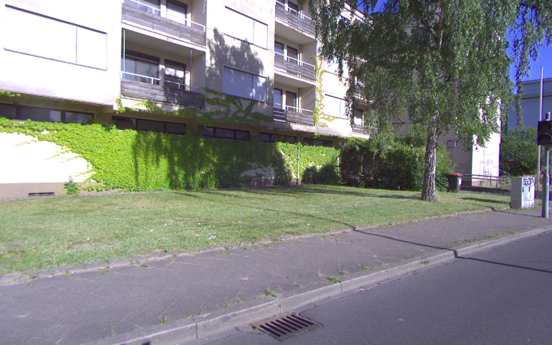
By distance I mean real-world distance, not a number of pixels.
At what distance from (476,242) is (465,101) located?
20.7ft

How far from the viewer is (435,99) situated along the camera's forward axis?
10.6 m

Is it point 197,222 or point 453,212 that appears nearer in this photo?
point 197,222

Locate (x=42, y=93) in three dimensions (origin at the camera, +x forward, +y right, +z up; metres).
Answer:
(10.60, -7.66, 2.48)

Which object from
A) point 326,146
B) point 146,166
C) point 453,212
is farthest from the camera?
point 326,146

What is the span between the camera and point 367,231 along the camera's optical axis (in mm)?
7466

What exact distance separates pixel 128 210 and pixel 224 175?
9571 mm

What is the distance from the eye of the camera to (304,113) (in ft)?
68.6

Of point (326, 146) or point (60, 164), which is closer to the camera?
point (60, 164)

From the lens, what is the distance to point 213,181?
1724cm

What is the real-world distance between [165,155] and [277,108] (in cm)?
700

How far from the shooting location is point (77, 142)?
12.5m

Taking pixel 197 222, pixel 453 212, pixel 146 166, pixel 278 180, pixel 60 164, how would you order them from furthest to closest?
pixel 278 180
pixel 146 166
pixel 60 164
pixel 453 212
pixel 197 222

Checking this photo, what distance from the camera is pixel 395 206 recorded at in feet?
34.5

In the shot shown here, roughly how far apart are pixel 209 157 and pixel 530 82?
57.4 m

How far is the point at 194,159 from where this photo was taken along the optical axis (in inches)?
644

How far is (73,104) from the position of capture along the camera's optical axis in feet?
40.7

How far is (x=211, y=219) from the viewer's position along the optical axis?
24.4ft

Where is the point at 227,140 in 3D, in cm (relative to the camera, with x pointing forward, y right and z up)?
(1787, -262, 166)

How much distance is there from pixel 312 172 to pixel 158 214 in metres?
16.6

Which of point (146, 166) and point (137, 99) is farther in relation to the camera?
point (146, 166)

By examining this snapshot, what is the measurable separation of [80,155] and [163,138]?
3.54m

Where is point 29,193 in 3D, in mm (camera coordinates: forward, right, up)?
(11565, -8800, -714)
